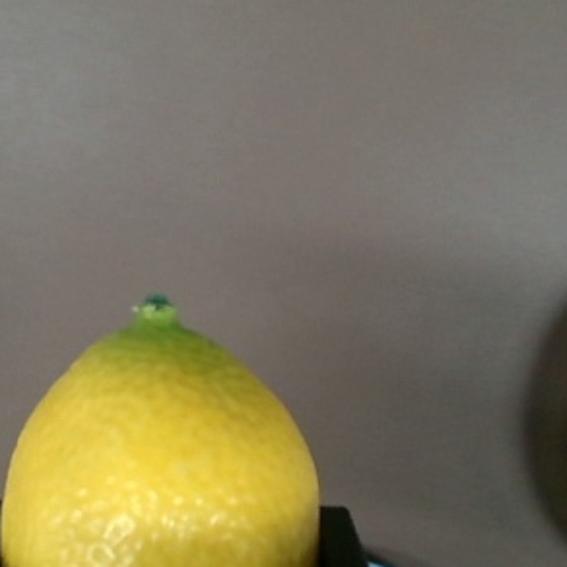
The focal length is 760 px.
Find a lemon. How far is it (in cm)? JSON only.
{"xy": [160, 525], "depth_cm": 11.9}
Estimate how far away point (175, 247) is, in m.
0.358
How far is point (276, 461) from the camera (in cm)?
13.3
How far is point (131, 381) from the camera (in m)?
0.135
